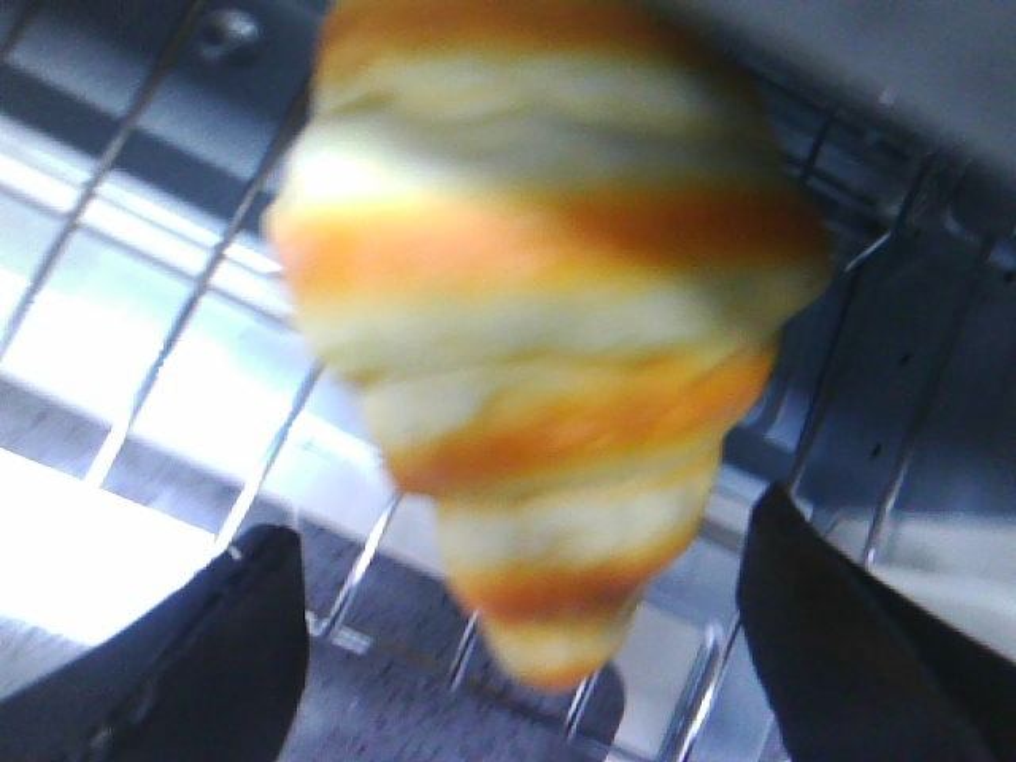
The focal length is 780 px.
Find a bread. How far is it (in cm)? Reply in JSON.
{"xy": [548, 351], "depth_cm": 9.7}
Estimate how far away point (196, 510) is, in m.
0.195
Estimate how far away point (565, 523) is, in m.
0.109
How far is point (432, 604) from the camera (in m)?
0.204
